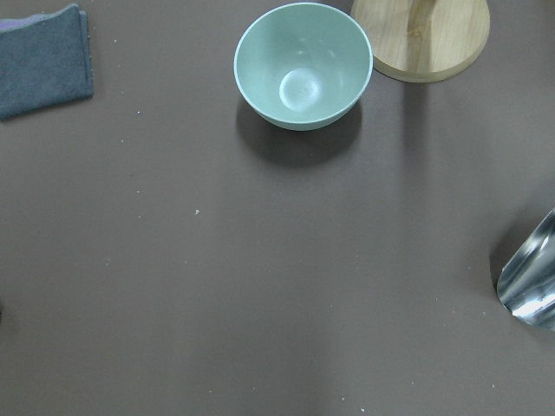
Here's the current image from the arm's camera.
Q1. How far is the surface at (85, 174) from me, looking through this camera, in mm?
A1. Estimated at 442 millimetres.

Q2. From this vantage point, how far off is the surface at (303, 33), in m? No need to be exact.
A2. I'd say 0.42 metres.

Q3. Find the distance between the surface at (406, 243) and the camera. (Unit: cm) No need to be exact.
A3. Around 39 centimetres.

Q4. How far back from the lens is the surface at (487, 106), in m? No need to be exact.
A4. I'd say 0.42 metres.

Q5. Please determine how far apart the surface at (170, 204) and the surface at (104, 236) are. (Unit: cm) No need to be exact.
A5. approx 8 centimetres

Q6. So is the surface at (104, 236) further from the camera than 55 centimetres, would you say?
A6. nope

